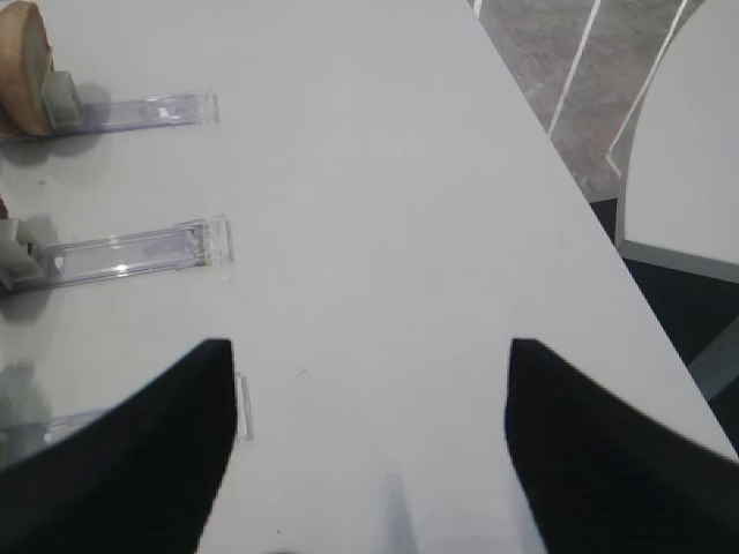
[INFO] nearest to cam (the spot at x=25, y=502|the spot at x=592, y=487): The spot at x=25, y=502.
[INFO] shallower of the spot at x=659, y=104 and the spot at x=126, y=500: The spot at x=126, y=500.
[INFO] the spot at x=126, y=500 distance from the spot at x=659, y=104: 485 millimeters.
